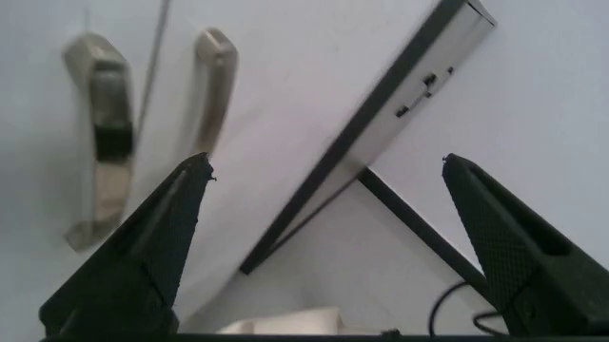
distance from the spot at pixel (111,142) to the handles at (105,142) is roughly 0.3 cm
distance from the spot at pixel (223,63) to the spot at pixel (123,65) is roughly 5.8 cm
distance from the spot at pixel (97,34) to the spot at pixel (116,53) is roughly 0.8 cm
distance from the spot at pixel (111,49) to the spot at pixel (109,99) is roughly 1.9 cm
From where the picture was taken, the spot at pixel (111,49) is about 11.4 cm away.
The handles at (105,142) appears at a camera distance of 13.1 cm.
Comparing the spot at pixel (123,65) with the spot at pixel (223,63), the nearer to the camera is the spot at pixel (123,65).
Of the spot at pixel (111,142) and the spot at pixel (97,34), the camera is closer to the spot at pixel (97,34).
